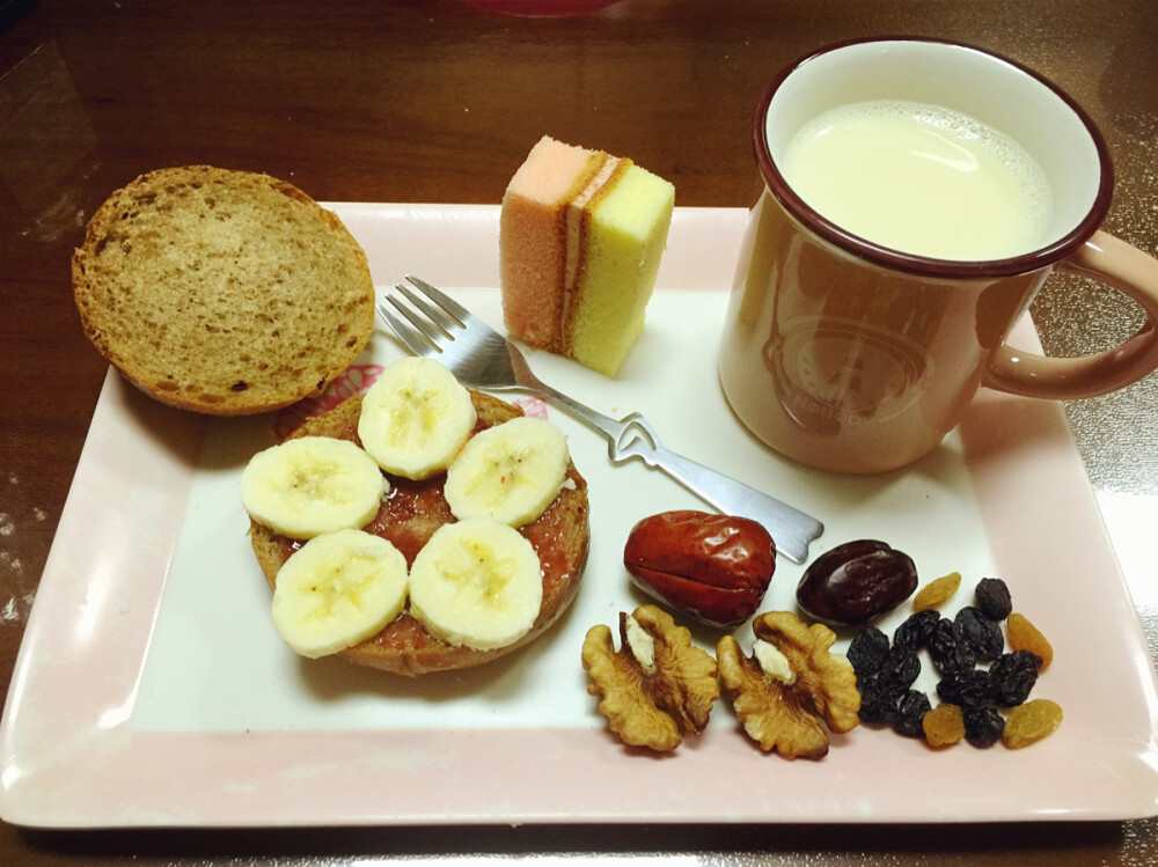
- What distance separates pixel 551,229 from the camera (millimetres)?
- Close to 319mm.
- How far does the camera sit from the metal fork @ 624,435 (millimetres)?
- Maybe 330mm.
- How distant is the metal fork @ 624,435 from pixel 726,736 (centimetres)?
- 9.1cm
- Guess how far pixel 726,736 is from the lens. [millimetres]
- That's 277mm.
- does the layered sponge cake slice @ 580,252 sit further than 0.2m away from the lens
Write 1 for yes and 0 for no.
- 1
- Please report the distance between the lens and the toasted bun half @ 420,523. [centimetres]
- Around 29.5cm.
